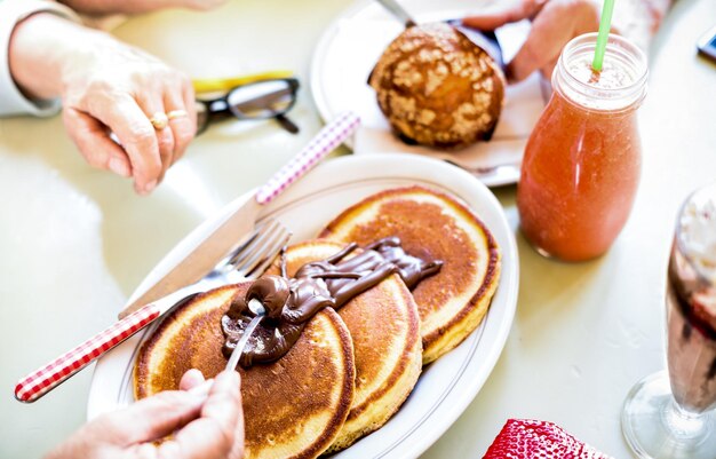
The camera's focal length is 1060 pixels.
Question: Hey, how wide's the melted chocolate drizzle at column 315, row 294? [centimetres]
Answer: Just about 4.1 cm.

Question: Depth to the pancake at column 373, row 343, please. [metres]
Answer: Depth: 0.660 m.

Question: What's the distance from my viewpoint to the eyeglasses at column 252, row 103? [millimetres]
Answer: 879 mm or so.

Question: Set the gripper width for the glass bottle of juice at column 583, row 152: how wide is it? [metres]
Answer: About 0.072 m, judging by the image.

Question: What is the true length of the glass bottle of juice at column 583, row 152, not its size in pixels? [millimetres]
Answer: Best guess, 147 mm.

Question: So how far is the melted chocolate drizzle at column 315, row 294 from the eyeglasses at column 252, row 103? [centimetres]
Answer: Estimated: 26.4 cm.

